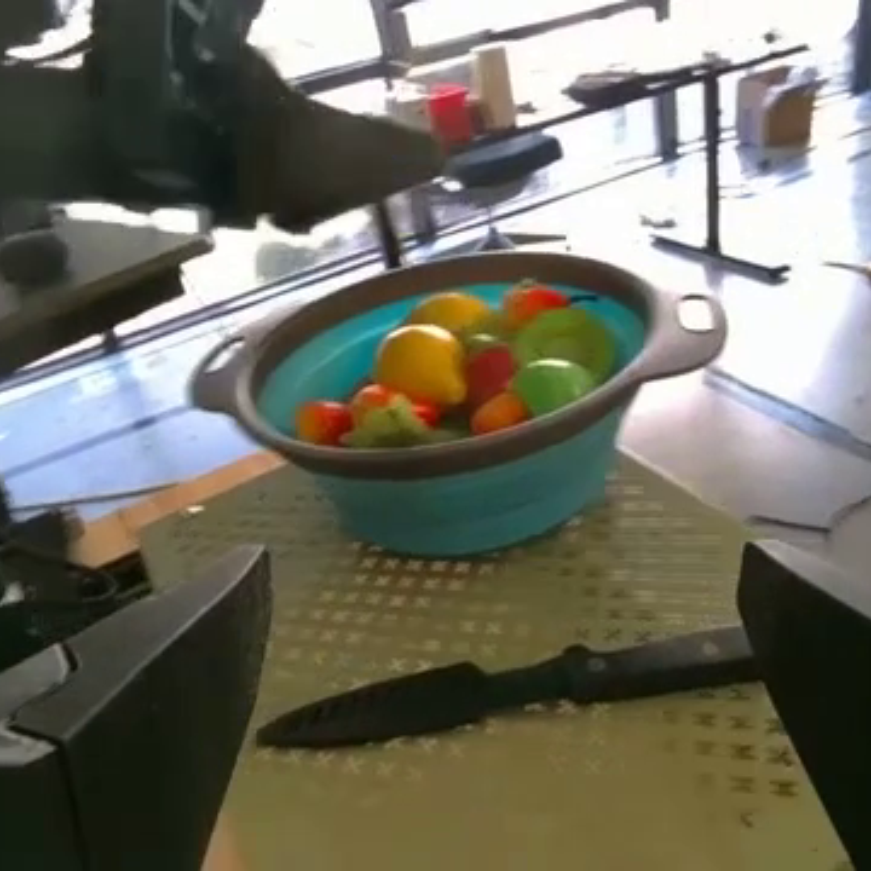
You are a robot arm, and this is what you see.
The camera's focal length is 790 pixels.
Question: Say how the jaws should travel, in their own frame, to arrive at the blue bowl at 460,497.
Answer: Left 0.2 inches, then down 2.9 inches, then forward 7.0 inches.

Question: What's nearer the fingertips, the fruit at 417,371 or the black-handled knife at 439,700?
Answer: The black-handled knife.

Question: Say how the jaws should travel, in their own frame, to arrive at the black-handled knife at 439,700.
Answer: Left 0.5 inches, then down 5.1 inches, then forward 5.1 inches.

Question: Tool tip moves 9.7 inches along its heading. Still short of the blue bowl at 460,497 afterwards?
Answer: No.

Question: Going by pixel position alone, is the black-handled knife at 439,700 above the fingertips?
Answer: No.

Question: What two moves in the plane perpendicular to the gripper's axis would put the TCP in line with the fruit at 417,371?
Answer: Left 0.9 inches, then down 1.6 inches.

